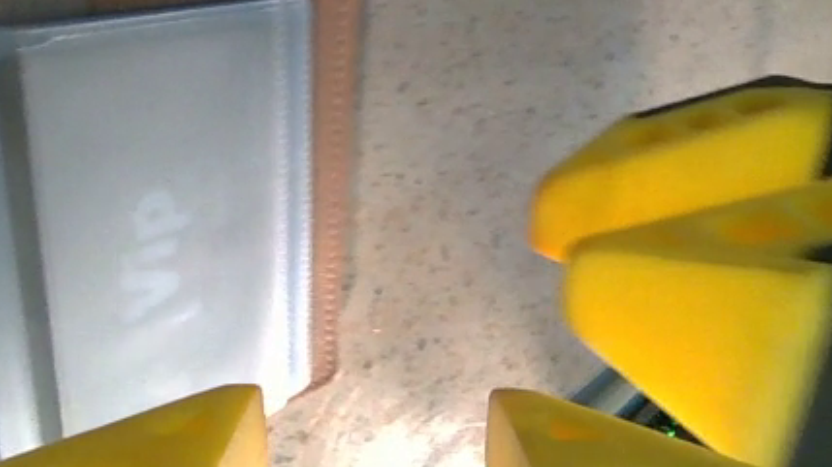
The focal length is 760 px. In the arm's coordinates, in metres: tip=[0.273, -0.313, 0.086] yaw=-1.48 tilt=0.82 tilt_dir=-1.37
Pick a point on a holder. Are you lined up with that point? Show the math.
Holder: at (111, 210)
Where the gripper would land if lowered straight down: (119, 250)
Error right in the image ~ 0.000 m
Error up in the image ~ 0.008 m
Image right, in the arm's axes = (cos(yaw), sin(yaw)) = (cos(-1.48), sin(-1.48)) = (0.091, -0.996)
Image up, in the arm's axes = (-sin(yaw), cos(yaw)) = (0.996, 0.091)
Move = error right * image right + error up * image up = 0.000 * (0.091, -0.996) + 0.008 * (0.996, 0.091) = (0.008, 0.001) m
Target = tip + move = (0.273, -0.313) + (0.008, 0.001) = (0.281, -0.312) m
Distance to move = sqrt(0.008**2 + 0.001**2) = 0.008 m
Lined up (within 0.02 m)? 0.008 < 0.02, so yes
